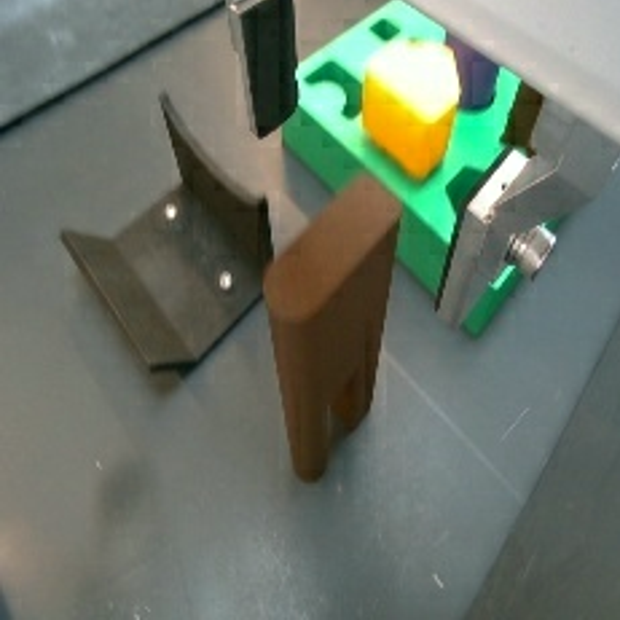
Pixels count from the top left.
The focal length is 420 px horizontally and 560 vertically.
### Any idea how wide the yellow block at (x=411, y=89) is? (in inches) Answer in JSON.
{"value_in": 2.7}

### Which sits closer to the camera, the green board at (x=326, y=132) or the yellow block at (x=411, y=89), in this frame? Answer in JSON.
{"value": "yellow block"}

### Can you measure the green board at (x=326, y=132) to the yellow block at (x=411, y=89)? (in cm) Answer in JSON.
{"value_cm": 8.5}

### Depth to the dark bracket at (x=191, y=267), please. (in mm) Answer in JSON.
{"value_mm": 331}

